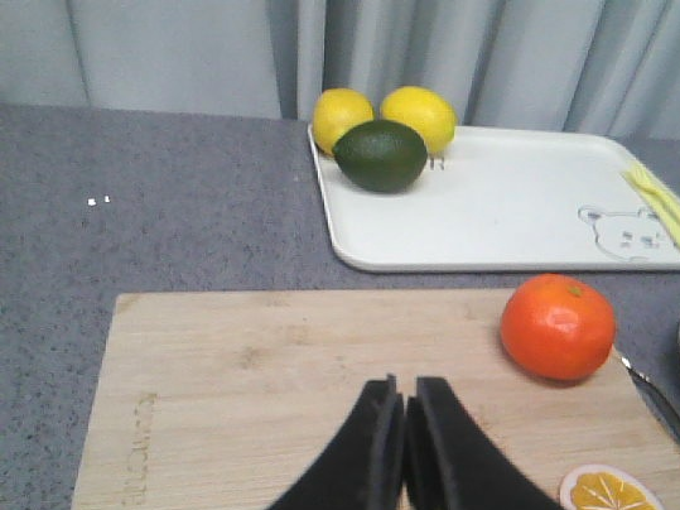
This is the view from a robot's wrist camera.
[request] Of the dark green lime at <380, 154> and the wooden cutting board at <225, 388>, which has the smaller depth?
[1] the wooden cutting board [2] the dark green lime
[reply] [1] the wooden cutting board
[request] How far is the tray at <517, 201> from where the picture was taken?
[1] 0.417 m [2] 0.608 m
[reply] [2] 0.608 m
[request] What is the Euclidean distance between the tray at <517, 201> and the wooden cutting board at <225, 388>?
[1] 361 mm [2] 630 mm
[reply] [1] 361 mm
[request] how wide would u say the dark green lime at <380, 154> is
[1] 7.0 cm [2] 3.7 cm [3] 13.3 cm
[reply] [1] 7.0 cm
